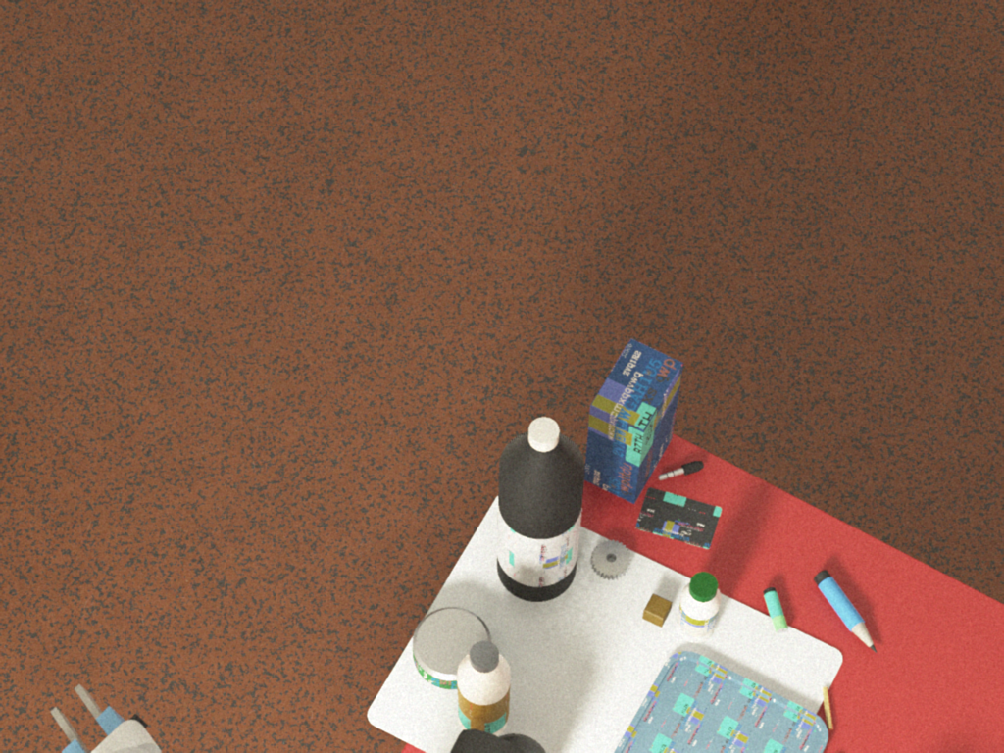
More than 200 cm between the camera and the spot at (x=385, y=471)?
Yep
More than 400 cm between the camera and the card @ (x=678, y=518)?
Nope
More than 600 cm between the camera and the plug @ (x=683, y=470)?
Nope
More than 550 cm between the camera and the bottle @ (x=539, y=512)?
Nope
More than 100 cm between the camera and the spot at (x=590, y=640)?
Yep
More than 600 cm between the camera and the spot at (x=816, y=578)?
Nope
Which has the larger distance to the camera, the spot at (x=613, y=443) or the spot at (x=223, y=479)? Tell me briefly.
The spot at (x=223, y=479) lies farther out.
